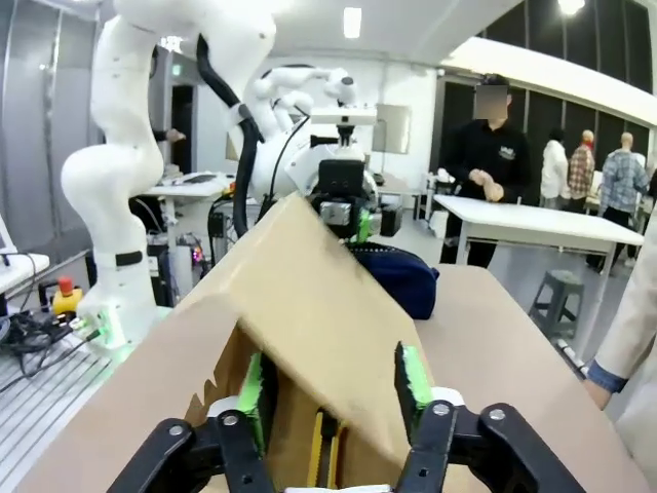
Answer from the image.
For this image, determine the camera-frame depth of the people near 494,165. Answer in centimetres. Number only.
176.2

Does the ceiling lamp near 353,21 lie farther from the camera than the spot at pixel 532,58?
no

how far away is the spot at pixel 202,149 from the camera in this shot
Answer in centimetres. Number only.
552.3

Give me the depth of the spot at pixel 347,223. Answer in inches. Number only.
15.5

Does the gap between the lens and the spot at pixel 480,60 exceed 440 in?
no

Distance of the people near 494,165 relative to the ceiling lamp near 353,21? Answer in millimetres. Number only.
2924

